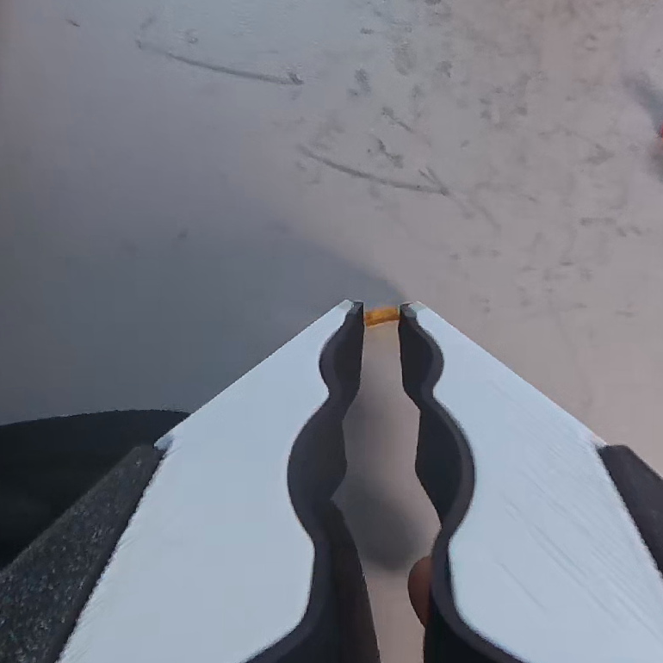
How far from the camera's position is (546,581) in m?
0.07

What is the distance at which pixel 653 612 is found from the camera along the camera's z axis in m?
0.07

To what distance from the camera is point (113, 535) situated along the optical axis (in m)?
0.08

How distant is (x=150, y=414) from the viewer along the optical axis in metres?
0.15

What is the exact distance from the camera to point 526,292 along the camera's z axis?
0.15 metres

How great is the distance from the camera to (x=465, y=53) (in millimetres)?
158

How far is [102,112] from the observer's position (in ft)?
0.54

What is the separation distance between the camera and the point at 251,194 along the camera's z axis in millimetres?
161

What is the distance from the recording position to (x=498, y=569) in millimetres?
74
